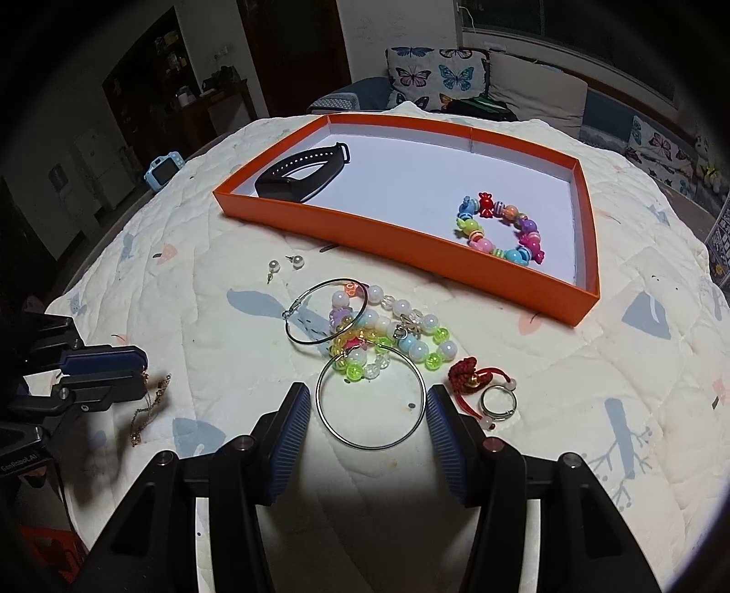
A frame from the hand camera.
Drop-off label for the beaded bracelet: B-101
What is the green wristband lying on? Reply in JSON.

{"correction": "The wristband is black, not green", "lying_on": "the white inside of a shallow box"}

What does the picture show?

A gripper reaches over a quilted cloth with assorted jewellery on it, next to a shallow box, with a sofa in the background.

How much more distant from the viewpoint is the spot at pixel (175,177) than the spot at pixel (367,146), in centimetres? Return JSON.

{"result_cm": 9.1}

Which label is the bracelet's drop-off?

The bracelet's drop-off label is B-101.

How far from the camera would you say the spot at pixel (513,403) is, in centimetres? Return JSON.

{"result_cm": 11.2}

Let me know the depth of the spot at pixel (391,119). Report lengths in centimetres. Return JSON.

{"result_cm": 26.1}

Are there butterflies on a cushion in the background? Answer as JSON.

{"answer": "yes"}

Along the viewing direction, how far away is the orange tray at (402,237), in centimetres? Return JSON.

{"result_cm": 14.9}

